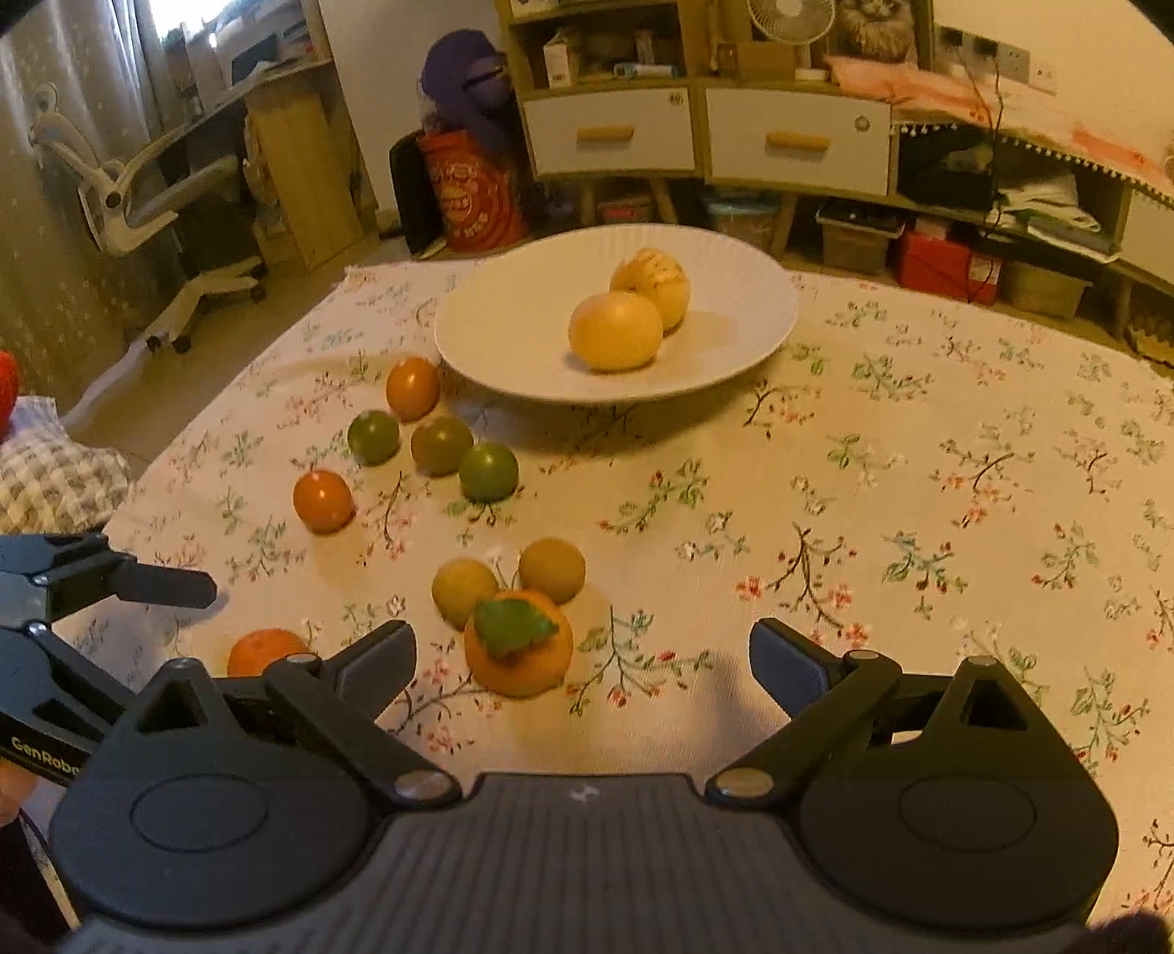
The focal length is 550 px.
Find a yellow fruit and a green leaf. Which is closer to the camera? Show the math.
Yellow fruit: pixel (617, 329), depth: about 27.0 cm
Green leaf: pixel (507, 627), depth: about 16.3 cm
Depths: 16.3 < 27.0
Closer to the camera: green leaf
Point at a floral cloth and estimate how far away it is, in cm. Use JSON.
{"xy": [931, 481], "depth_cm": 21.4}
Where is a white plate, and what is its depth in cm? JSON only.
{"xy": [503, 323], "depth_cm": 32.5}
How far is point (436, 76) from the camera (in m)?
0.92
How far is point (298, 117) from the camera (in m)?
1.25
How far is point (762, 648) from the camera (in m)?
0.12
